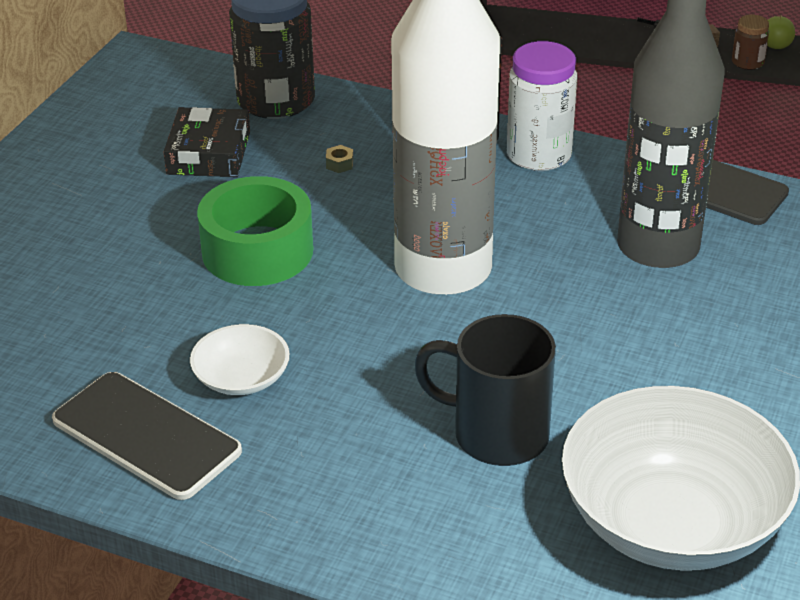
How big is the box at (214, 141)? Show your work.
Actual size ≈ 7.6 cm
Opposite edges: (167, 140), (246, 143)
Size in the image = √((246 - 167)² + (143 - 140)²) = 79 px
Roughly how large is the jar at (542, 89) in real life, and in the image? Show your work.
Actual size ≈ 12.2 cm
Opposite edges: (539, 170), (544, 42)
Size in the image = √((544 - 539)² + (170 - 42)²) = 128 px
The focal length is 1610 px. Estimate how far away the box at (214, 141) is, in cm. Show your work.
Depth = focal length · actual size / size in the image = 1610 · 7.6 / 79 = 154.9 cm
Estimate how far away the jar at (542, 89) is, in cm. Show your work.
Depth = focal length · actual size / size in the image = 1610 · 12.2 / 128 = 153.5 cm
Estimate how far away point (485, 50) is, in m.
1.283
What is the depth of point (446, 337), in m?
1.376
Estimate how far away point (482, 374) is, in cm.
120.2
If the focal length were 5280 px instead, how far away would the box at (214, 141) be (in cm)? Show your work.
Depth = focal length · actual size / size in the image = 5280 · 7.6 / 79 = 507.9 cm
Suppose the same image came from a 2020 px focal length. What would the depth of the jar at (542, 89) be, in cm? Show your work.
Depth = focal length · actual size / size in the image = 2020 · 12.2 / 128 = 192.5 cm
